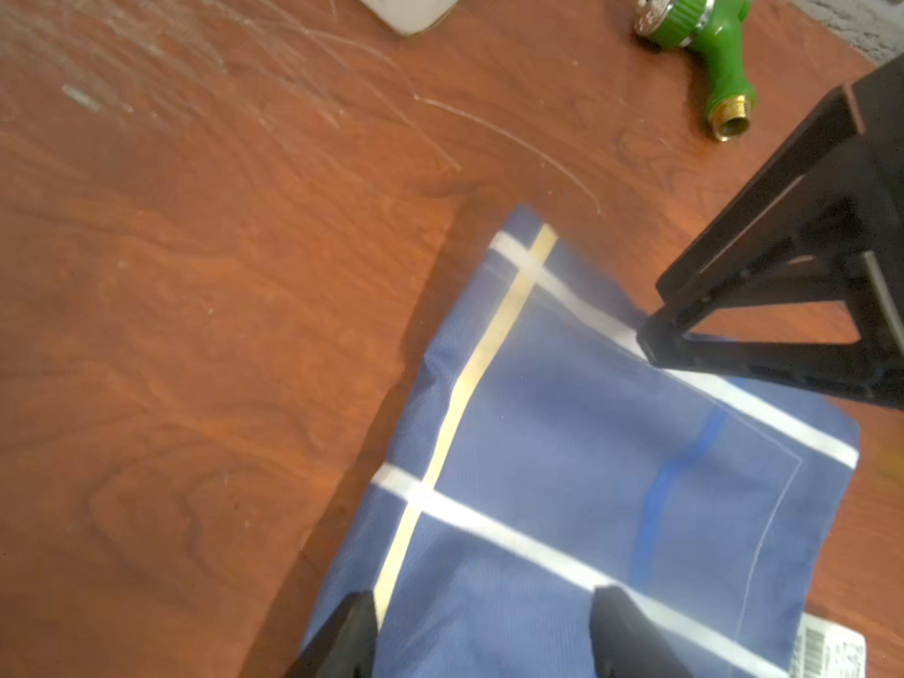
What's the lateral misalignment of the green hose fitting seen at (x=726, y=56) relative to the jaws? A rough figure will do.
The off-center distance of the green hose fitting seen at (x=726, y=56) from the gripper centerline is 6 inches right.
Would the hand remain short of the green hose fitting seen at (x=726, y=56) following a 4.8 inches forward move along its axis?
yes
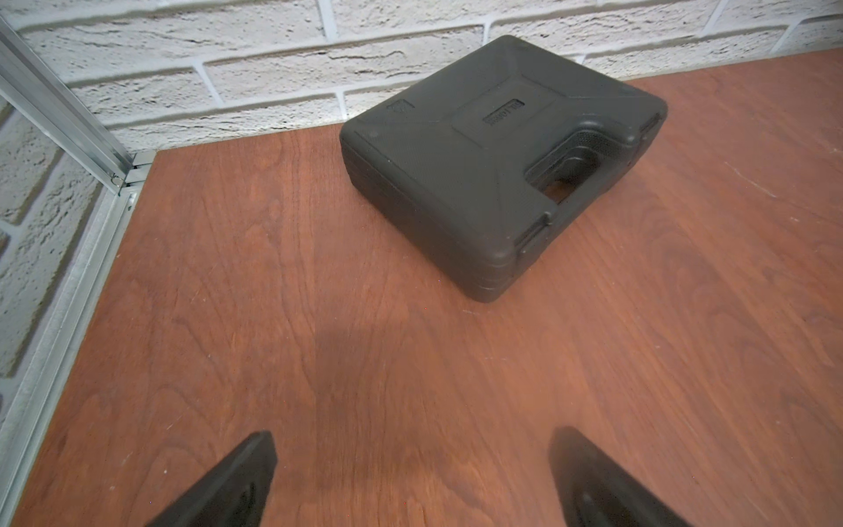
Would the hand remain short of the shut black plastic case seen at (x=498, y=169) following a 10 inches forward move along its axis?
no
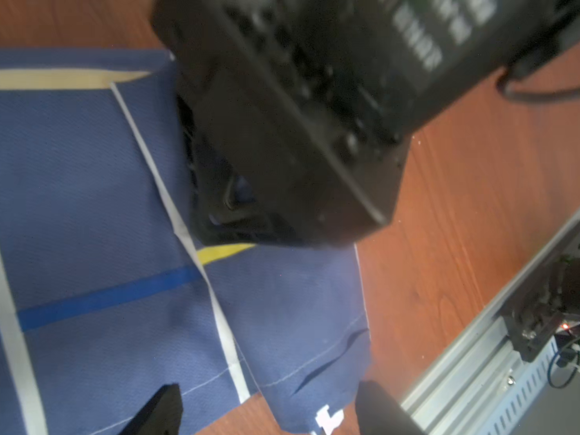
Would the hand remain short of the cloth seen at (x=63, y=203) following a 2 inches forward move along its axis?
yes
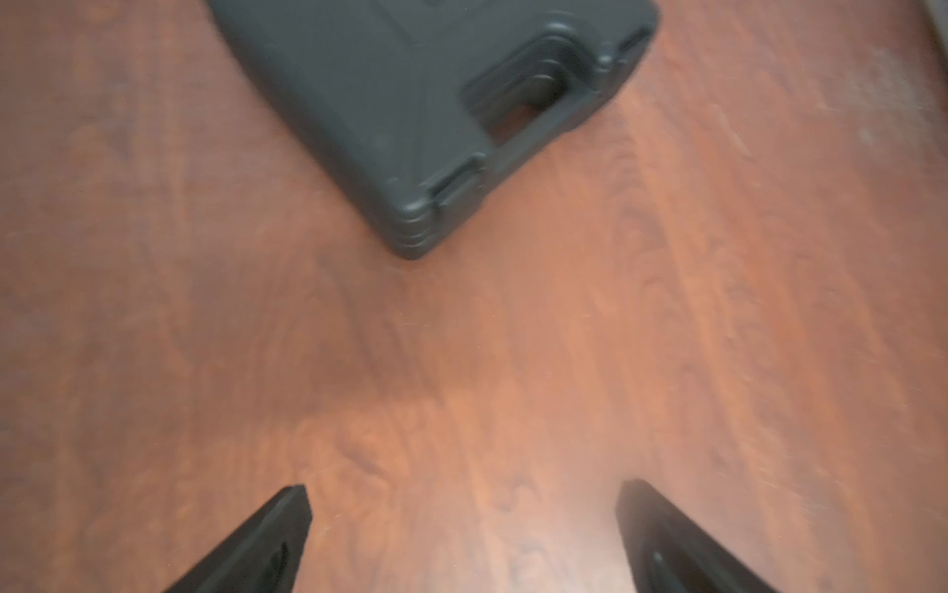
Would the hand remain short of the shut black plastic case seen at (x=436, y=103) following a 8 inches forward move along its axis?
no
